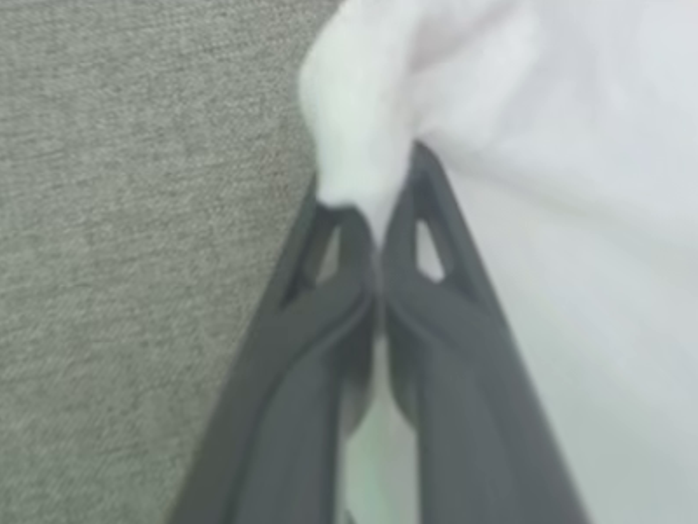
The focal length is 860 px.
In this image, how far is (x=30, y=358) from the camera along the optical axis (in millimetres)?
149

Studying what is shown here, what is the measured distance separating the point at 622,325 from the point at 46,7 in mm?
121

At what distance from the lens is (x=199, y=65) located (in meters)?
0.162

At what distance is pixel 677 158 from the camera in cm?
14.7

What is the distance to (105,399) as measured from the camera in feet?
0.488

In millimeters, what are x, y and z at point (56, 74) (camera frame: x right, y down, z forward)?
(-54, -35, 160)

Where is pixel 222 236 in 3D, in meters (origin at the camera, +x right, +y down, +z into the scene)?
(-0.022, -0.005, 0.155)

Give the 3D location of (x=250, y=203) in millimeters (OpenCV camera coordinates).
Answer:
(-18, -11, 156)

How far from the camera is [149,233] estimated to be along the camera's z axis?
0.154m

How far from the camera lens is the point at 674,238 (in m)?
0.145

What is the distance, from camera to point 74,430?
0.148m

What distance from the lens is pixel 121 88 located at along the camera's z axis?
0.524ft

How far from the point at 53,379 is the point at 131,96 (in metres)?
0.051

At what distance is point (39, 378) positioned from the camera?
14.9 centimetres
